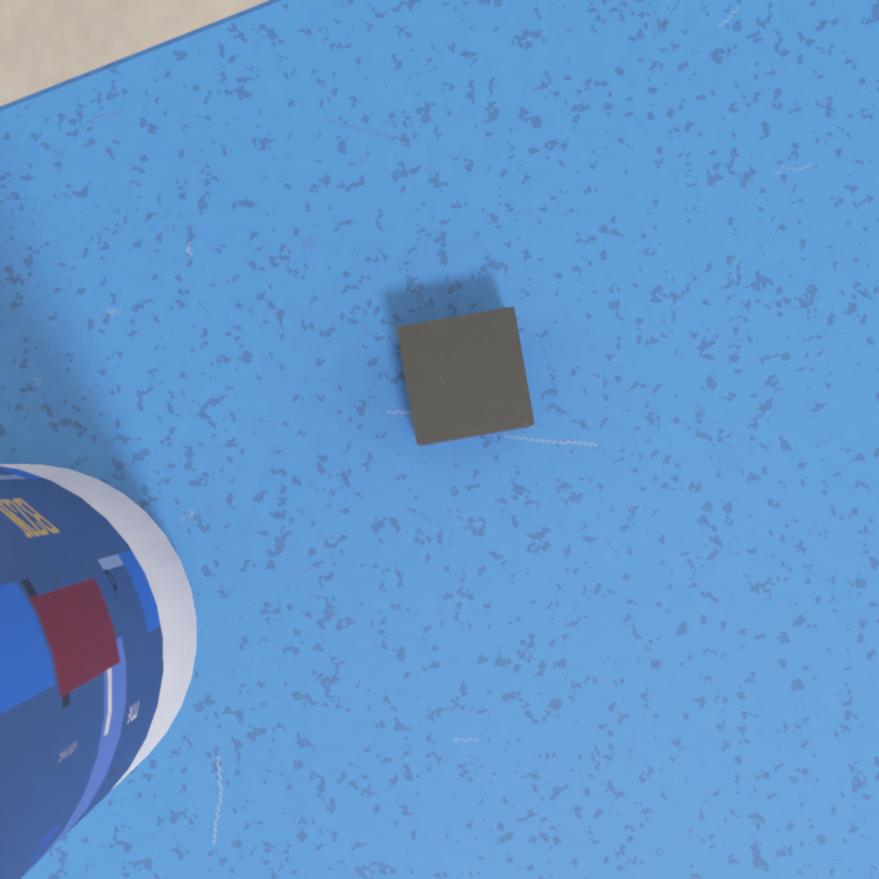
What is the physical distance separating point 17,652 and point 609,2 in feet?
0.749

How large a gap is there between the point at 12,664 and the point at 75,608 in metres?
0.040

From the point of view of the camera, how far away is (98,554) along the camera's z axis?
27.2cm

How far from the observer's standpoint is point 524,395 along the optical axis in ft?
1.018

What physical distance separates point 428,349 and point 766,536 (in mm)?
102

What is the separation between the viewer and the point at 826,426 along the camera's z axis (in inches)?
13.31

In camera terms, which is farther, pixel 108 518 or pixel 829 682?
pixel 829 682

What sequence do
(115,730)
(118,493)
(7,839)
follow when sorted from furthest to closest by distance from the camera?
(118,493)
(115,730)
(7,839)

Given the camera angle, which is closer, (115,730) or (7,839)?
(7,839)

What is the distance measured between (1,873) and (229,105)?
20.7cm

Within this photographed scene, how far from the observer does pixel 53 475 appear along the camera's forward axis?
0.310 metres

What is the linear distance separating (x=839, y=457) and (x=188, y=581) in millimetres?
170

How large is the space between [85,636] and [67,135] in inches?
6.15

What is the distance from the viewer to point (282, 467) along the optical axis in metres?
0.339

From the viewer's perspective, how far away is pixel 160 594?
305mm

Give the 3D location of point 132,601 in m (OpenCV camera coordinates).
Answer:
(-0.065, 0.034, 0.279)

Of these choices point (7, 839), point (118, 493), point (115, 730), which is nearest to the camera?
point (7, 839)

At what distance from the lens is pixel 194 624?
0.336 metres

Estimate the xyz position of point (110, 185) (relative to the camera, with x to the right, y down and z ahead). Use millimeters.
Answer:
(-85, -66, 341)

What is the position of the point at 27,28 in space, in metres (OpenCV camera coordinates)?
(-0.389, -0.388, 1.241)

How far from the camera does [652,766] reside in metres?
0.337

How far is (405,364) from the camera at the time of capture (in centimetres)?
31.1
